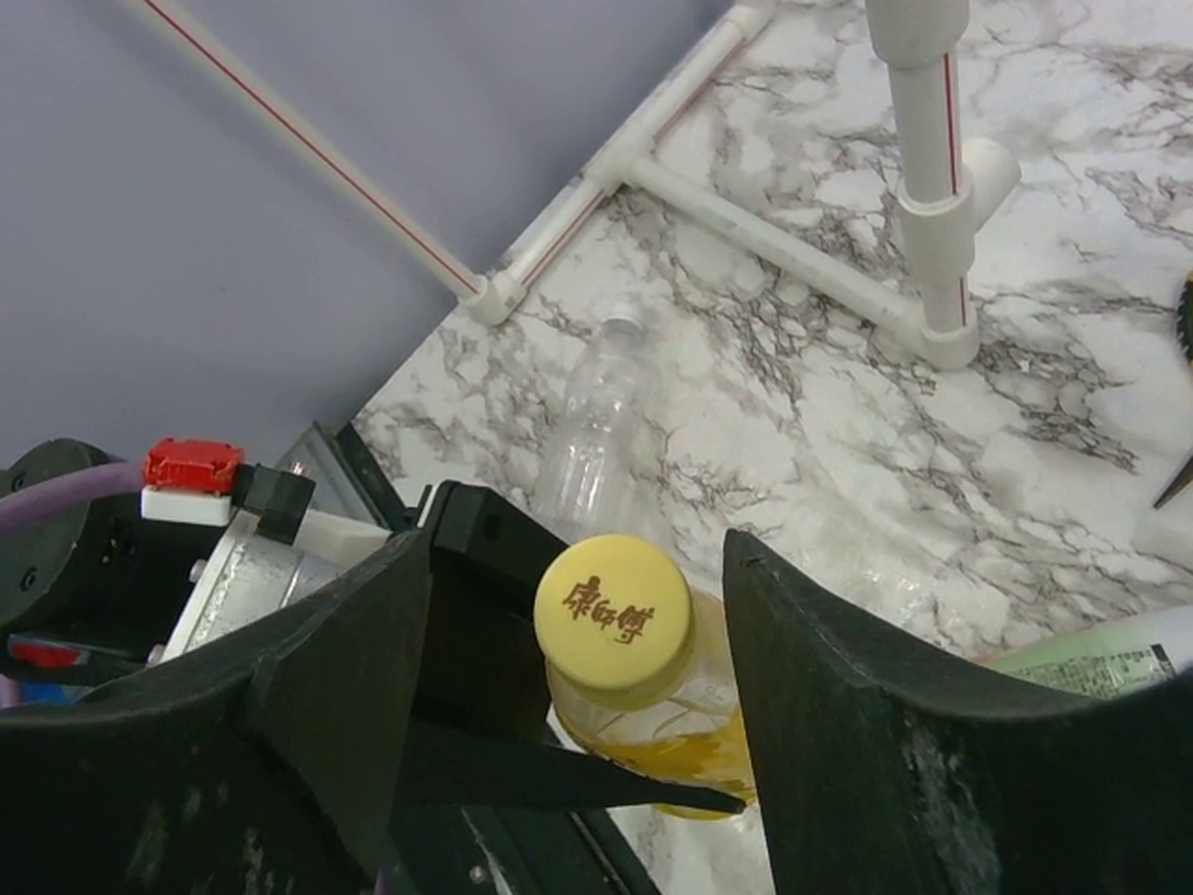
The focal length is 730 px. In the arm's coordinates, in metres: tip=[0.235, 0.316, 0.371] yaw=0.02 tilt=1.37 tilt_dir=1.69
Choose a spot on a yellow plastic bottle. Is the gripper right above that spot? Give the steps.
Yellow plastic bottle: at (636, 644)
Where the gripper would land: (867, 732)
Offset right in the image ≈ 0.015 m (measured in the arm's xy plane; from this camera angle, the point appears left of the landing spot)
Offset up in the image ≈ -0.022 m (measured in the arm's xy plane; from this camera angle, the point appears above the landing spot)
Image right, in the arm's axes = (cos(yaw), sin(yaw)) = (cos(0.02), sin(0.02)) = (1.000, 0.020)
Image up, in the arm's axes = (-sin(yaw), cos(yaw)) = (-0.020, 1.000)
Move = offset right * image right + offset up * image up = 0.015 * (1.000, 0.020) + (-0.022) * (-0.020, 1.000) = (0.015, -0.022) m
New position = tip + move = (0.235, 0.316) + (0.015, -0.022) = (0.250, 0.294) m
Distance to move = sqrt(0.015^2 + (-0.022)^2) = 0.027 m
Lined up (within 0.02 m)? 0.027 >= 0.02, so no
